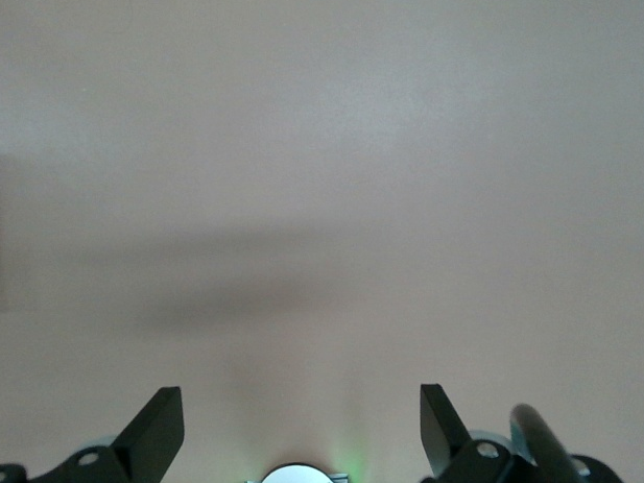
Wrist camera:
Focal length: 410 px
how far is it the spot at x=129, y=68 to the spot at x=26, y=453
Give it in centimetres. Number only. 69.3
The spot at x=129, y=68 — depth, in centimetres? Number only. 59.5
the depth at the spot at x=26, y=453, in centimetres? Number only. 72.4
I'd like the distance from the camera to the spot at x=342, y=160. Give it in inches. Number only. 24.3
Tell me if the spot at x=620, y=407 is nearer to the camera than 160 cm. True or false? true
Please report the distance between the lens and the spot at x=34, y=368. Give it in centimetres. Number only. 69.1
